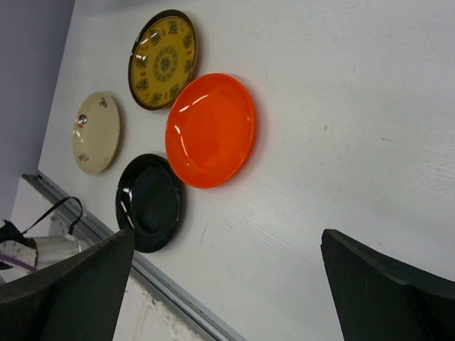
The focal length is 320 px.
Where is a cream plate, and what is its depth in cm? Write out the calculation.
Location: (96, 130)
Edges: (96, 92), (96, 173)
Apparent span = 173 − 92 = 81 px
True span ≈ 14.9 cm
Distance from the camera = focal length × true span / apparent span = 320 × 14.9 / 81 = 58.9 cm
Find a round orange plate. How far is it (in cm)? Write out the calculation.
Location: (211, 123)
Edges: (198, 186), (222, 74)
Apparent span = √((222 − 198)² + (186 − 74)²) = 115 px
True span ≈ 14.7 cm
Distance from the camera = focal length × true span / apparent span = 320 × 14.7 / 115 = 40.9 cm
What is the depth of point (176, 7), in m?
0.476
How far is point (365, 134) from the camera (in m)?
0.308
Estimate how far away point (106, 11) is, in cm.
58.9
